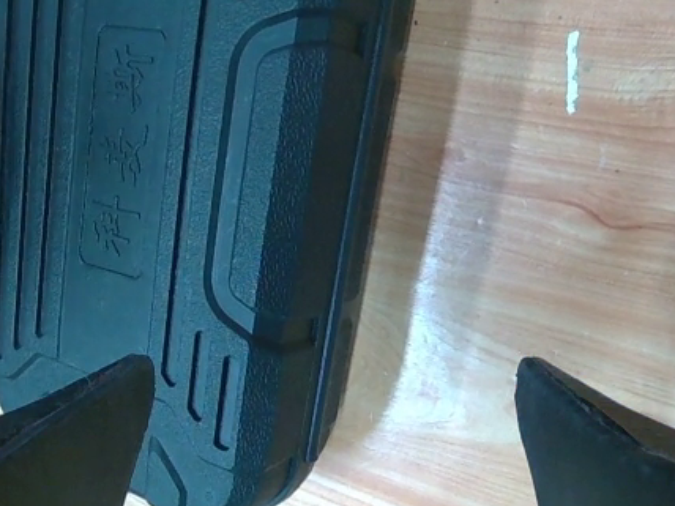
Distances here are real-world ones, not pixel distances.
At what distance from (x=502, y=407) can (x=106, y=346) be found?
0.143 metres

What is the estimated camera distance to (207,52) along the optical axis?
0.187 meters

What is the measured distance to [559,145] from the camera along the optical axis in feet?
0.680

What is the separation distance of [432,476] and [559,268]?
0.095m

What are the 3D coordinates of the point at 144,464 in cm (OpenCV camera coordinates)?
(-6.7, 7.4, 21.1)

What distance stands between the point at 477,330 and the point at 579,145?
7.3 cm

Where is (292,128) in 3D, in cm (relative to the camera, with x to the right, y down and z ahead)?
(-1.3, -3.5, 17.7)

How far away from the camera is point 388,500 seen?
0.802 ft

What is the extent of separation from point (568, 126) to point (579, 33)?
3.0cm

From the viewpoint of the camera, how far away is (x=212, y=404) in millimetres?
195

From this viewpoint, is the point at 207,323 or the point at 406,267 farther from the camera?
the point at 406,267

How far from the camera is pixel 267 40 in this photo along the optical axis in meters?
0.177

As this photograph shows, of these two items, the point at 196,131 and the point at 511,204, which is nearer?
the point at 196,131

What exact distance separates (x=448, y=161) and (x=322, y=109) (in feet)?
0.215

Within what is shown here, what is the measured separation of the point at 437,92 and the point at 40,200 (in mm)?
148

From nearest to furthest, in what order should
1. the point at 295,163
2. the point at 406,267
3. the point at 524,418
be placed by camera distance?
the point at 524,418, the point at 295,163, the point at 406,267

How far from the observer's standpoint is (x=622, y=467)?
8.8 cm

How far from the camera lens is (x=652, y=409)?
19.9 cm

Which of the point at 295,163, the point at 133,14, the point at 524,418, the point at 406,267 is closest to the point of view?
the point at 524,418

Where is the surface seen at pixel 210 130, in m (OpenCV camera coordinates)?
(-0.038, -0.037, 0.188)

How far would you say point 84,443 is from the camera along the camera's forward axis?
11.4cm

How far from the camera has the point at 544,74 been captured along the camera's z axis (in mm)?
208
